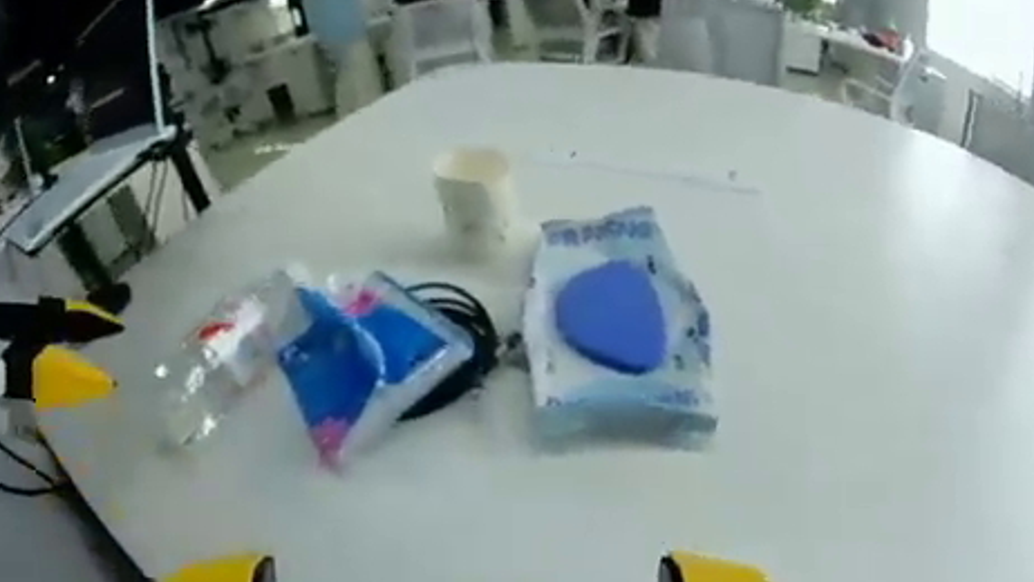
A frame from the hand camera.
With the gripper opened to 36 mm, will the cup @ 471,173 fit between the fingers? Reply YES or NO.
NO.
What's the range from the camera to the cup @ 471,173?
The cup @ 471,173 sits about 37.7 cm away.
